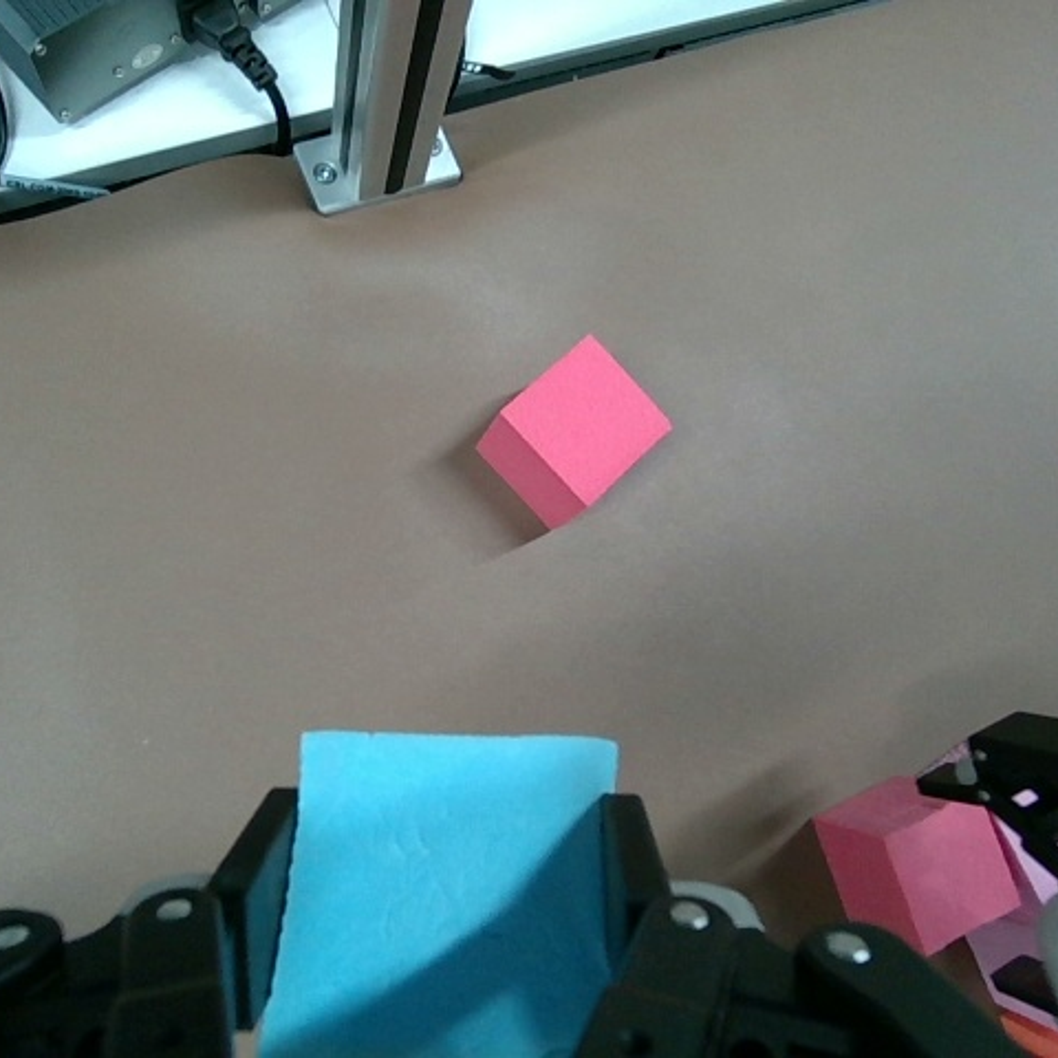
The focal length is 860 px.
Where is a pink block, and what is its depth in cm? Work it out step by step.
Pixel: (580, 424)
Edge pixels: (514, 487), (631, 380)
Apparent size = √((631 - 514)² + (487 - 380)²) = 159 px
Real size ≈ 7.7 cm
Distance from the camera = focal length · real size / apparent size = 860 · 7.7 / 159 = 41.6 cm
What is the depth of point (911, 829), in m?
0.400
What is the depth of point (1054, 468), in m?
0.528
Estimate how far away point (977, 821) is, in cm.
40.9
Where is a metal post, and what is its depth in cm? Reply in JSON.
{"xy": [384, 148], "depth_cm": 40.2}
